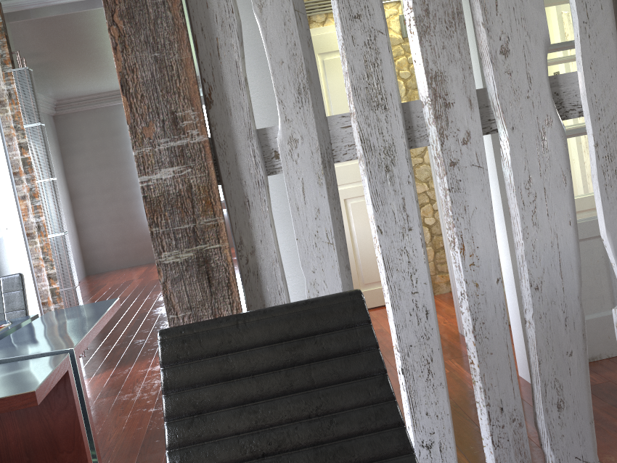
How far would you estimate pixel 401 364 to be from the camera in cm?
166

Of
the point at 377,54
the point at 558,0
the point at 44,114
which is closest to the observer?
the point at 377,54

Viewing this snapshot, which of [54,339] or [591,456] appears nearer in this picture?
[591,456]

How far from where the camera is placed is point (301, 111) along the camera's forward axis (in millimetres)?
1573

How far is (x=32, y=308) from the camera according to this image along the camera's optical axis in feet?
15.2

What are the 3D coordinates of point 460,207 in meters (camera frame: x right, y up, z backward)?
(0.39, 0.06, -1.64)

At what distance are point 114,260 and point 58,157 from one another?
1.99 metres

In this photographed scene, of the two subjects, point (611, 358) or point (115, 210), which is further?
point (115, 210)

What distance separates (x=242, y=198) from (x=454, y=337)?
114 inches

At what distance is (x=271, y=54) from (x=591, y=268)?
8.00 ft

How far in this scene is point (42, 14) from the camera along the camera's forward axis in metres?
5.01

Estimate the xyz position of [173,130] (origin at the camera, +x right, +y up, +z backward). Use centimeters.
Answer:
(-32, 24, -150)

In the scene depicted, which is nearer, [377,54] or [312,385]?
[312,385]

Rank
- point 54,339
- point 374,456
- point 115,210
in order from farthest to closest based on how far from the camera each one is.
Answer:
1. point 115,210
2. point 54,339
3. point 374,456

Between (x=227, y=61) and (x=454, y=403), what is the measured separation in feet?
7.35

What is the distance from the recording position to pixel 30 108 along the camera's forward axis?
4464mm

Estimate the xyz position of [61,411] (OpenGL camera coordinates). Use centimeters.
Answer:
(-106, -77, -278)

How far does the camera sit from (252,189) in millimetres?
1574

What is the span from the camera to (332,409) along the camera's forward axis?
127 centimetres

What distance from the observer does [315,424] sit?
126 centimetres

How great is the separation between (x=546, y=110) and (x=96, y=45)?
6619mm

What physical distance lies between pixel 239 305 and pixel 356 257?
12.1 ft

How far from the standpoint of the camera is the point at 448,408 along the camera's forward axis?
1.69 metres
